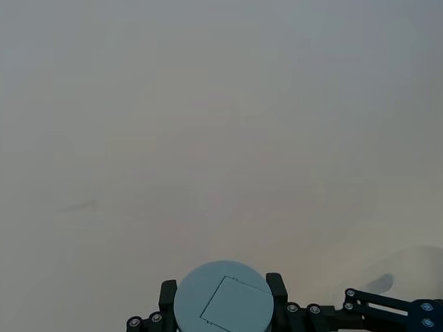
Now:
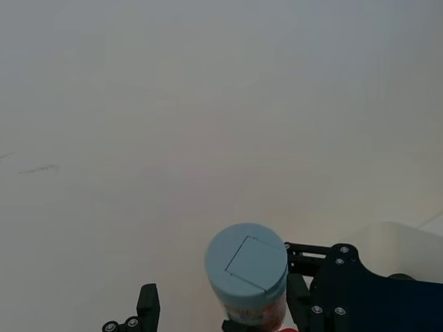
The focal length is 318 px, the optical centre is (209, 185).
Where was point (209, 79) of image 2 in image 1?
[234, 115]
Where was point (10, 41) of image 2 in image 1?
[55, 93]
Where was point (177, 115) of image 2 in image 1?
[205, 150]
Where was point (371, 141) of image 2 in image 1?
[398, 165]
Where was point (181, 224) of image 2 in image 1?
[212, 256]
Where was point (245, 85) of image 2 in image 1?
[268, 118]
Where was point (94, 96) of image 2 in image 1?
[128, 137]
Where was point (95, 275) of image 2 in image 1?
[130, 308]
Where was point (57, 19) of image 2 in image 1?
[95, 71]
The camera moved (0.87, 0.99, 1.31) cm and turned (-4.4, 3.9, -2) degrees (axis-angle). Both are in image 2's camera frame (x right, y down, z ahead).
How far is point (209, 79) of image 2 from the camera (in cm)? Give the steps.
Match in image 1: (234, 115)
Lens distortion: small
Without the rotation = (234, 115) rotated by (4.4, -3.9, 2) degrees = (215, 90)
Shift in y = 90 - 79 = 11 px
Pixels from centre = 90 - 185 = -95 px
Depth = (focal length * move down - pixels from centre * move ahead) / shift = (318 * 0.99 - (-95) * 1.31) / 11 = (314.82 - (-124.45)) / 11 = 439.27 / 11 = 39.9 cm
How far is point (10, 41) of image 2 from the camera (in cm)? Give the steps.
Match in image 1: (55, 93)
Lens distortion: small
Without the rotation = (55, 93) rotated by (4.4, -3.9, 2) degrees = (27, 56)
Shift in x = 27 - 10 = 17 px
Pixels from centre = 27 - 209 = -182 px
Depth = (focal length * move right - pixels from centre * move ahead) / shift = (318 * 0.87 - (-182) * 1.31) / 17 = (276.66 - (-238.42)) / 17 = 515.08 / 17 = 30.3 cm
